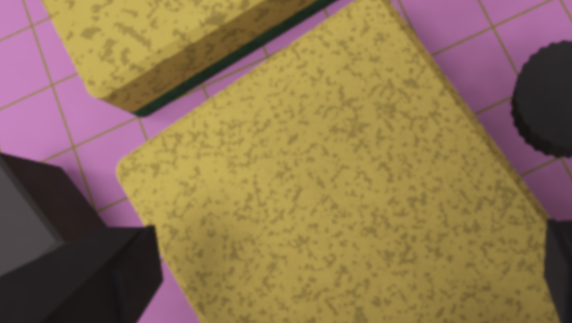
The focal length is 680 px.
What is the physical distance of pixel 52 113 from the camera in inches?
7.74

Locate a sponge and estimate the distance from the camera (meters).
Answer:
[369, 264], 0.138 meters

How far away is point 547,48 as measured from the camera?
0.149 metres

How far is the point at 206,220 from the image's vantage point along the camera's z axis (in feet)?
0.487

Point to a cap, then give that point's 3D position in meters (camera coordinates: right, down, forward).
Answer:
(568, 98), at (0.064, -0.014, 0.146)

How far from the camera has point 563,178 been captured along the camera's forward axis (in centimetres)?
15.9
